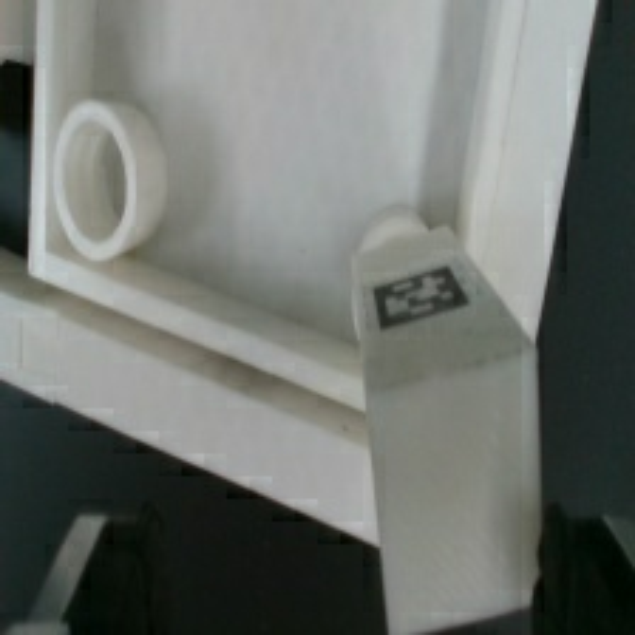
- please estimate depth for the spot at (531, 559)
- 9.0 centimeters
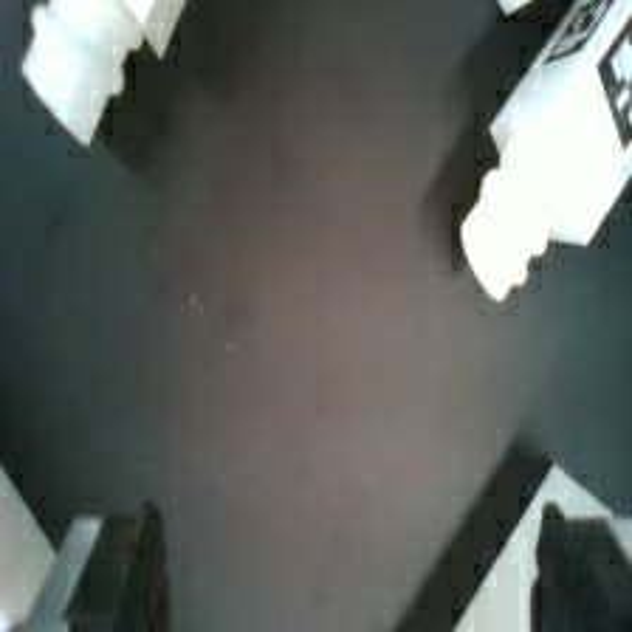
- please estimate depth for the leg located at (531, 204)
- 15.2 centimeters
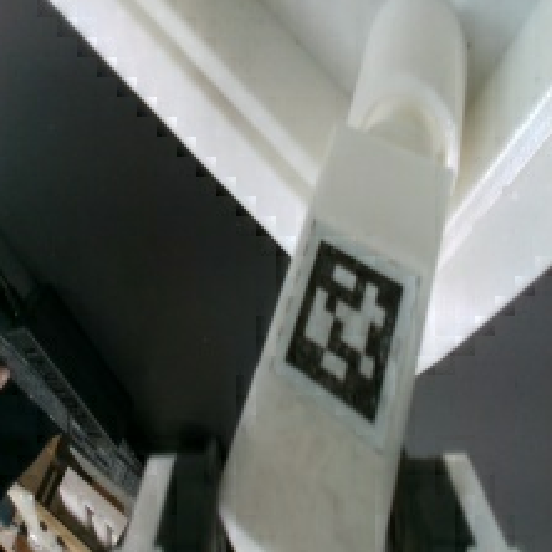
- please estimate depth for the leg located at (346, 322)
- 7.6 centimeters
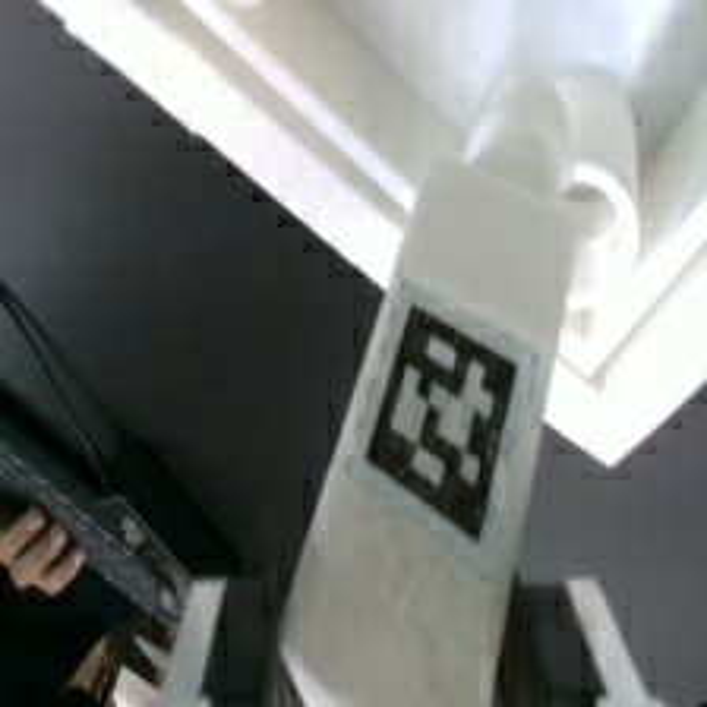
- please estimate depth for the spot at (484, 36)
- 16.2 centimeters
